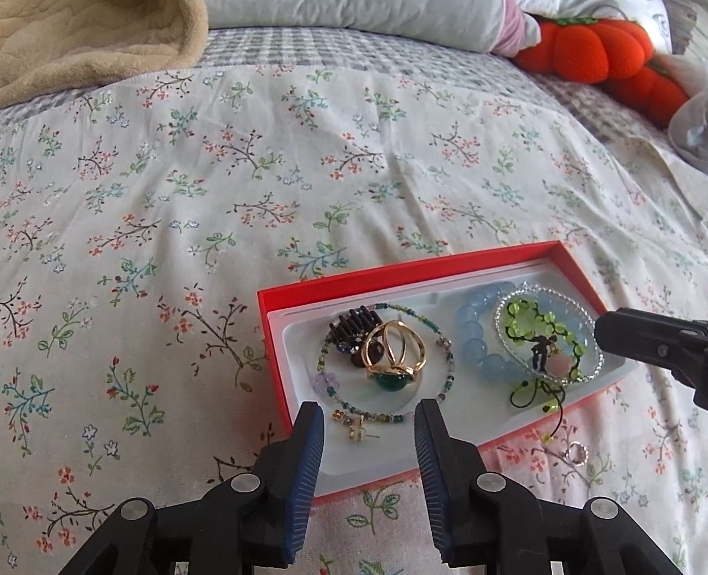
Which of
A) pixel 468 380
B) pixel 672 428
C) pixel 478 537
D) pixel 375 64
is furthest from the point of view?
pixel 375 64

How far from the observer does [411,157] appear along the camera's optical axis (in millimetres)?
353

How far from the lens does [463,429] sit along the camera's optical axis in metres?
0.140

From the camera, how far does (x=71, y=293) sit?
20.4 cm

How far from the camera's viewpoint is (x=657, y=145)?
1.470 ft

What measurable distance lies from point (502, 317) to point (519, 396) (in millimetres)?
43

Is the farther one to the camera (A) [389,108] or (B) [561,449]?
(A) [389,108]

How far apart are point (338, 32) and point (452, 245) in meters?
0.507

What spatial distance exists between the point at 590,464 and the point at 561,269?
122 mm

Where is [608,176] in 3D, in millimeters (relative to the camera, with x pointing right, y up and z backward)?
(319, 147, -380)

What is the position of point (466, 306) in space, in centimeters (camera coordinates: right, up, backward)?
(5.7, -0.9, -18.3)

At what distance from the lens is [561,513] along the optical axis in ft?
0.196

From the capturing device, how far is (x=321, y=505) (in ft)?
0.525

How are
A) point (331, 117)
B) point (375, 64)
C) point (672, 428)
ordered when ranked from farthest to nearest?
1. point (375, 64)
2. point (331, 117)
3. point (672, 428)

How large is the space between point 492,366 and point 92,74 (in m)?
0.501

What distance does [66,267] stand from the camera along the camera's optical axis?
0.712ft

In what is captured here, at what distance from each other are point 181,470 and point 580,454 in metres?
0.224

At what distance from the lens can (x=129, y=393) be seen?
0.176 m

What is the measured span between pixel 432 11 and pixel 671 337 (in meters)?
0.621

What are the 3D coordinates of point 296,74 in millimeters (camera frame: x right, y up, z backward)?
(-63, 224, -346)

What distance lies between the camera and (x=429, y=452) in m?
0.087

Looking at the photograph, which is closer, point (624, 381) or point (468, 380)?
point (468, 380)
